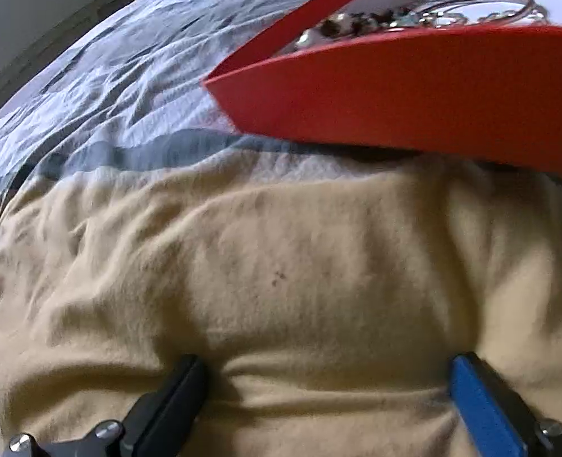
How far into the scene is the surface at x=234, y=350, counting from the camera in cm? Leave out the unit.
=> 10.1
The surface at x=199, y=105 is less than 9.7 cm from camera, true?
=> no
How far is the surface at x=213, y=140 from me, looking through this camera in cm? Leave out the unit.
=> 17.3
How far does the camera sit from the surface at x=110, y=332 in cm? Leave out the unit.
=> 11.3
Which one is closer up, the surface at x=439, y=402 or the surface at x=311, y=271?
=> surface at x=439, y=402
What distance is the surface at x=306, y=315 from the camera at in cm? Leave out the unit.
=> 10.0
